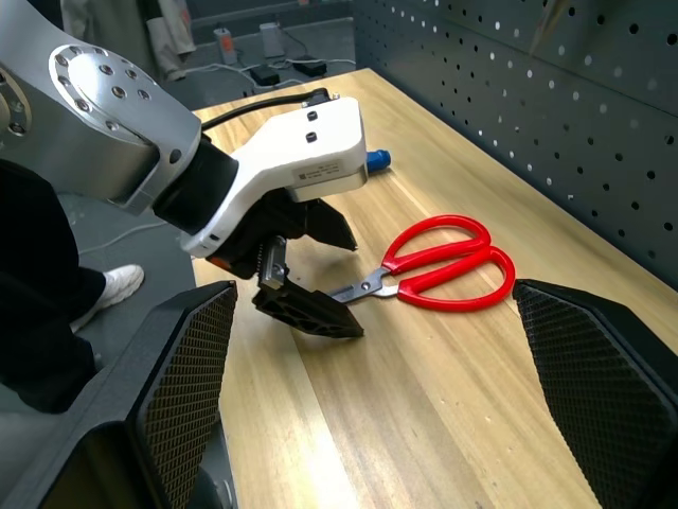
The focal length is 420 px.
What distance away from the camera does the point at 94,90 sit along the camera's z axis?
6.82 inches

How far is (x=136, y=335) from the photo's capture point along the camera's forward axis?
7.2 centimetres

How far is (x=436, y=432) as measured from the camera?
0.764 ft

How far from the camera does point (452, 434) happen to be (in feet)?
0.757

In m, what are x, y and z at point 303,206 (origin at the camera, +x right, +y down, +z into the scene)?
(-0.018, -0.028, 0.249)

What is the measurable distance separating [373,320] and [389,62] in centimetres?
45.1

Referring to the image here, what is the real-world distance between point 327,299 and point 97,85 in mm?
164

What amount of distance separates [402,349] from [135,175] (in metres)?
0.187

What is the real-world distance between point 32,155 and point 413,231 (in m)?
0.262

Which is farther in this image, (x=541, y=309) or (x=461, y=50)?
(x=461, y=50)

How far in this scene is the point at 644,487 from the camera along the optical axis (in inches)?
2.45

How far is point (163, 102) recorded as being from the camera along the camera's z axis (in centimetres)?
20.2

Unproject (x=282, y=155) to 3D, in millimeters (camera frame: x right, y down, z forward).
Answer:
(-26, -49, 207)

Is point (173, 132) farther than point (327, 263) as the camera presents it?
No

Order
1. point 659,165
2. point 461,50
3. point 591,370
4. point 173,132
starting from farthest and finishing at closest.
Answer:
1. point 461,50
2. point 659,165
3. point 173,132
4. point 591,370

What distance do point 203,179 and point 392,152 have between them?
28.3 cm

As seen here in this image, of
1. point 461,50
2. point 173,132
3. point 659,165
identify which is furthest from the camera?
point 461,50

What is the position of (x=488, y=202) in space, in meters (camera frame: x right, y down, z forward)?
(0.139, -0.046, 0.376)

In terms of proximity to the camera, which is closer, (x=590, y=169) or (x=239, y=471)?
(x=239, y=471)

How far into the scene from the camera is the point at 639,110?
0.277 meters

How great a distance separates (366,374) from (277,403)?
5.8cm

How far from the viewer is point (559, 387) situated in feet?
0.279

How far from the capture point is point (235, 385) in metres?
0.264
